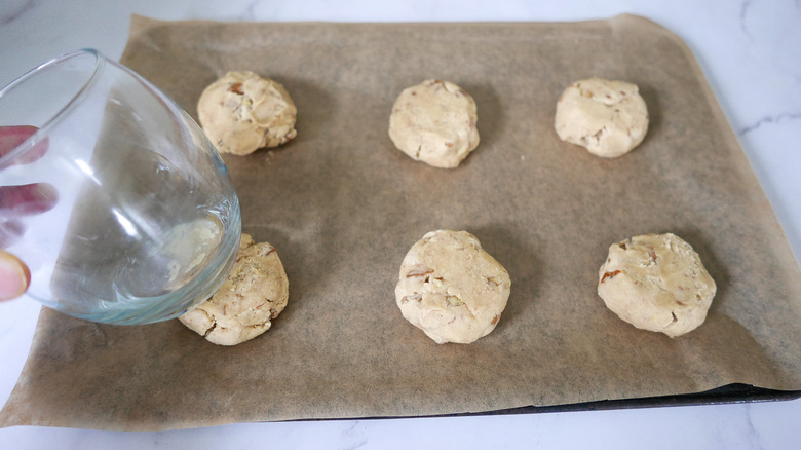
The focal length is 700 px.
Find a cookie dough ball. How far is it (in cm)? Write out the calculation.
Location: (656, 284)
Edge pixels: (605, 262), (709, 306)
Apparent size = √((709 − 605)² + (306 − 262)²) = 113 px
Real size ≈ 6.5 cm
Distance from the camera = focal length × real size / apparent size = 700 × 6.5 / 113 = 40.3 cm
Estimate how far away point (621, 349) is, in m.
0.395
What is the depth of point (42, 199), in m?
0.291
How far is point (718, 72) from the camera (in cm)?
53.4
